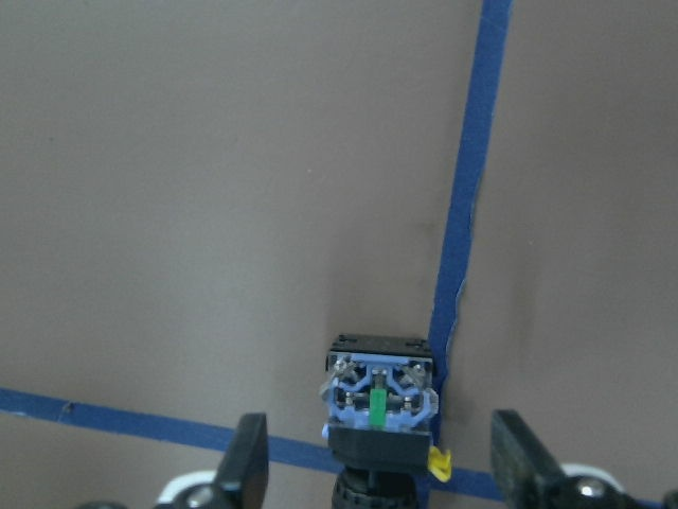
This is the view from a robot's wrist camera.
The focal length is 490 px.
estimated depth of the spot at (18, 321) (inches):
7.6
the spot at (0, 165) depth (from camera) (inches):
7.5
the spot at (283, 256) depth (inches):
7.1
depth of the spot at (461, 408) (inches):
7.1
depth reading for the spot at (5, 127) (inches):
7.4
